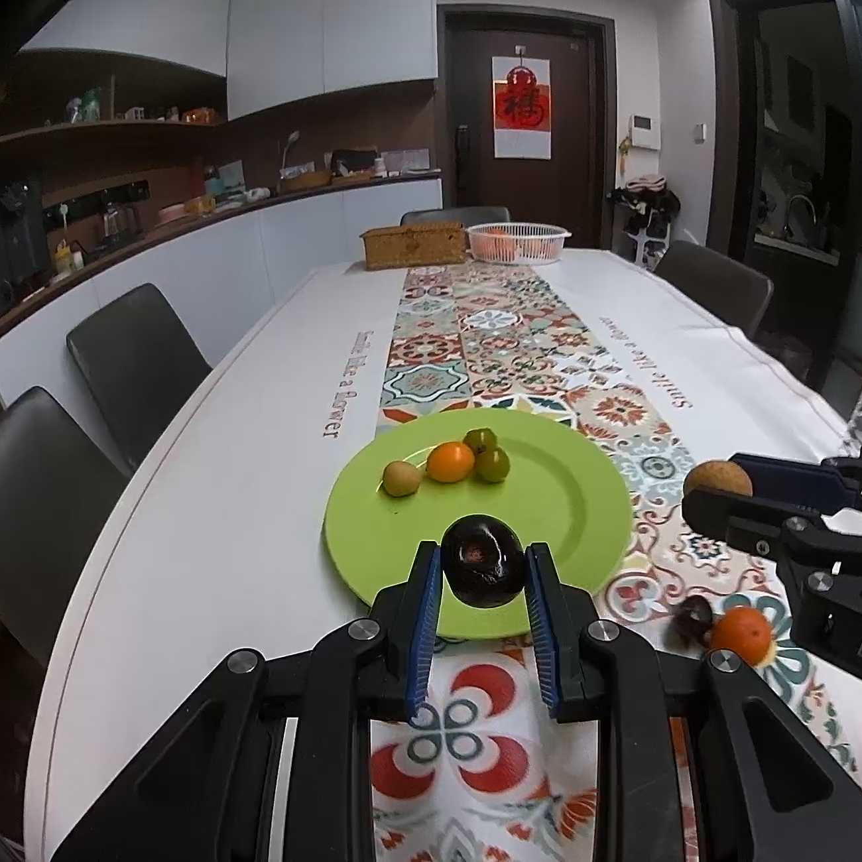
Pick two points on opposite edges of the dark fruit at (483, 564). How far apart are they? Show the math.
Actual span ≈ 2.7 cm
Edges: (473, 515), (493, 608)
Span in pixels = √((493 - 473)² + (608 - 515)²) = 95 px
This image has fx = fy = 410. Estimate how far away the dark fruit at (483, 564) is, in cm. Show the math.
Distance = focal length · actual span / span in pixels = 410 · 2.7 / 95 = 11.7 cm
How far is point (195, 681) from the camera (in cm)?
18.1
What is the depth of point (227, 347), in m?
1.27
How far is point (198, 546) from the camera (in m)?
0.27
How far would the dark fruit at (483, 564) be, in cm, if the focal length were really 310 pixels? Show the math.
Distance = focal length · actual span / span in pixels = 310 · 2.7 / 95 = 8.8 cm
